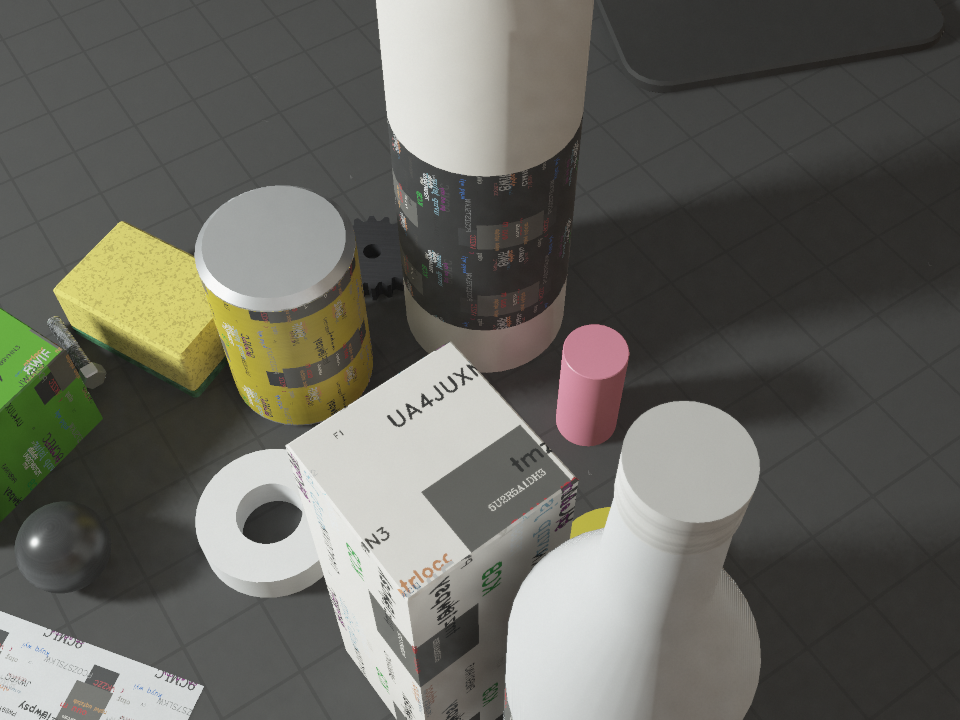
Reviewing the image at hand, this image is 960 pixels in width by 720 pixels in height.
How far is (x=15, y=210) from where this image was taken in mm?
685

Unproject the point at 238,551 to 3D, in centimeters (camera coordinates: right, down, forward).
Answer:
(-11.4, 9.0, 54.5)

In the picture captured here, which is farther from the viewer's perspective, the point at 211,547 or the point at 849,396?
the point at 849,396

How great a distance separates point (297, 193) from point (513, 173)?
0.374 ft

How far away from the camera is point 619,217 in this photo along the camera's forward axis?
2.233 ft

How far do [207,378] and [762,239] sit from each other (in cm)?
32.4

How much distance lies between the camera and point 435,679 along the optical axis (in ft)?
1.368

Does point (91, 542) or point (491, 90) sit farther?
point (91, 542)

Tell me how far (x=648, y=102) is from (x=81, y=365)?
1.240 feet

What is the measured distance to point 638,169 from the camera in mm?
701

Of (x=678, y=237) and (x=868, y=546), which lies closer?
(x=868, y=546)

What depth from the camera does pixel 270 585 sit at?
540 mm

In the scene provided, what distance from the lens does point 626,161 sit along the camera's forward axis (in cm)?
70.5

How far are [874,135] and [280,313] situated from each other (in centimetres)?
40.6

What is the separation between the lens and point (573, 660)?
31.6cm

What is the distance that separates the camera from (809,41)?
748mm

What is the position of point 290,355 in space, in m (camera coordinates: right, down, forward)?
(-0.089, -0.002, 0.545)
